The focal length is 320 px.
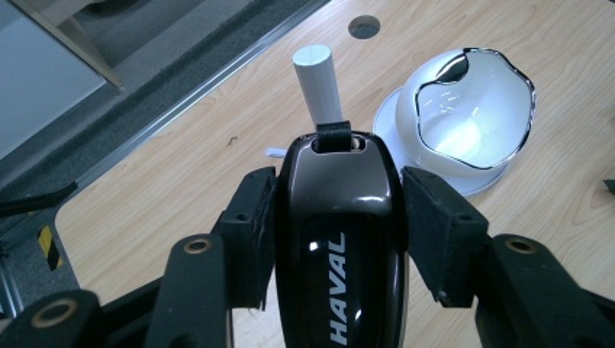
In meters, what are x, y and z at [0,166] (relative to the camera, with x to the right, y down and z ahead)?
(-1.251, -0.034, 1.275)

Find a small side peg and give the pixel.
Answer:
(273, 152)

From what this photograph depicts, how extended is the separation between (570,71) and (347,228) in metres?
0.47

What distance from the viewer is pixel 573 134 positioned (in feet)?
1.22

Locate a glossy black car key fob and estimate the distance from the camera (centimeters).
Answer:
[341, 239], 9.1 centimeters

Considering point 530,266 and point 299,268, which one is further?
point 299,268

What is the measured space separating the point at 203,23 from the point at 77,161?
80.3 centimetres

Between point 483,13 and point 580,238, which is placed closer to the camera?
point 580,238

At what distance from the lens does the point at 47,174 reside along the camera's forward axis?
1.27m

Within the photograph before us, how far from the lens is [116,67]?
56.26 inches

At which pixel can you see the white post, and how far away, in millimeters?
(319,81), 163 millimeters

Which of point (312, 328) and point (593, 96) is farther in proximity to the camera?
point (593, 96)

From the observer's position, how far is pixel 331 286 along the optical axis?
0.09 m

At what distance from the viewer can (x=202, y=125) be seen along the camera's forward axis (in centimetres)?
47.5

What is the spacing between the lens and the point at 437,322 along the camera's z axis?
327 mm

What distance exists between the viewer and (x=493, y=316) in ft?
0.21

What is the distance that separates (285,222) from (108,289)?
422mm

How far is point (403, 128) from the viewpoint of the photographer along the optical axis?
0.32m

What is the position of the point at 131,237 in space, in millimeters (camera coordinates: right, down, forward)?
(-241, 86, 427)

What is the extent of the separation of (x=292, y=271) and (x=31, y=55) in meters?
1.46
